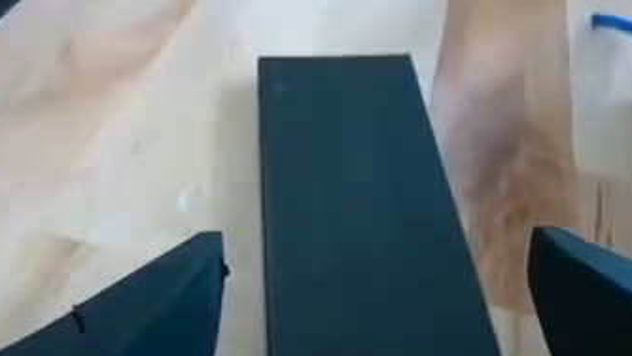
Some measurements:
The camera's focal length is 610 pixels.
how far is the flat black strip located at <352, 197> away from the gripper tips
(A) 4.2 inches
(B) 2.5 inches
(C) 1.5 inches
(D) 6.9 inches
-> C
